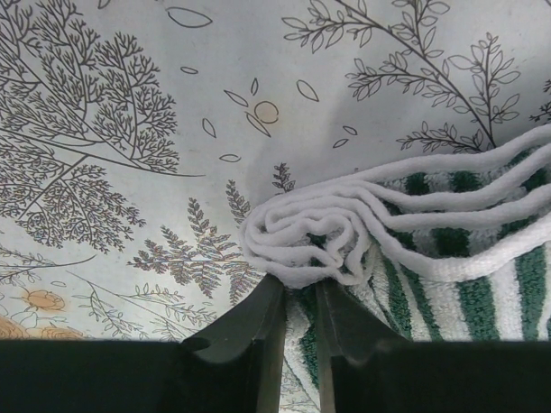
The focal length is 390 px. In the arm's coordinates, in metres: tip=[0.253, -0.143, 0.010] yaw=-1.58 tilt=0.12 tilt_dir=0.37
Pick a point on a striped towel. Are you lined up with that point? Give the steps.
Striped towel: at (517, 243)
Spot straight below the gripper: (300, 271)
Error right in the image ~ 0.063 m
Error up in the image ~ 0.037 m
Image right, in the arm's axes = (cos(yaw), sin(yaw)) = (cos(-1.58), sin(-1.58)) = (-0.009, -1.000)
Image up, in the arm's axes = (-sin(yaw), cos(yaw)) = (1.000, -0.009)
Move = error right * image right + error up * image up = 0.063 * (-0.009, -1.000) + 0.037 * (1.000, -0.009) = (0.036, -0.063) m
Target = tip + move = (0.253, -0.143) + (0.036, -0.063) = (0.289, -0.206) m
Length of the move = sqrt(0.036**2 + (-0.063)**2) = 0.073 m
Lined up (within 0.02 m)? 0.073 >= 0.02, so no
